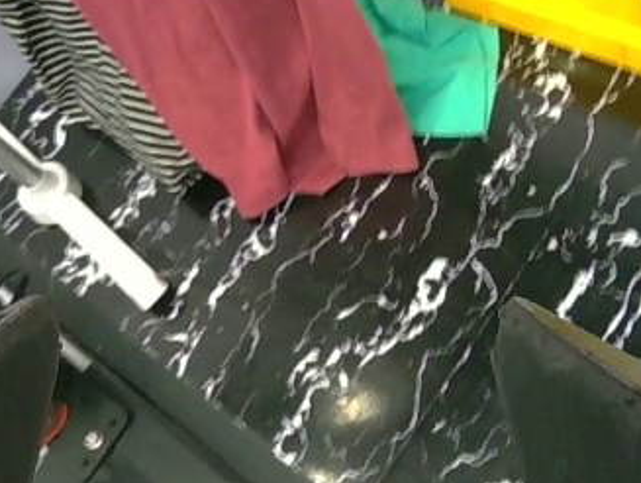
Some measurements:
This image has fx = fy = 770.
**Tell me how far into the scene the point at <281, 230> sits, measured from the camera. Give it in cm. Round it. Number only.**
68

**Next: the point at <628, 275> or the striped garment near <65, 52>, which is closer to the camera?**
point at <628, 275>

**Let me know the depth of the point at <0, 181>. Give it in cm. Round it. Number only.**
81

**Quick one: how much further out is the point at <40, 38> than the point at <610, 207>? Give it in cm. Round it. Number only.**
11

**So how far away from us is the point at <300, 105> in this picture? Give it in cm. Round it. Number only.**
64

